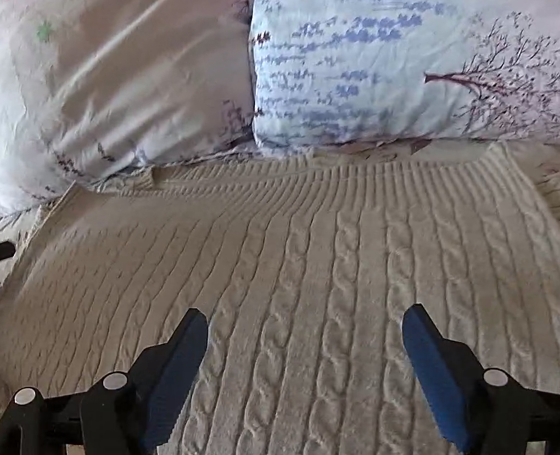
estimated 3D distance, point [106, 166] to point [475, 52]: 14.7 inches.
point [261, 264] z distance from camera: 8.4 inches.
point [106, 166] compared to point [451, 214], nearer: Point [451, 214].
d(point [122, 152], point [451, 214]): 12.4 inches.
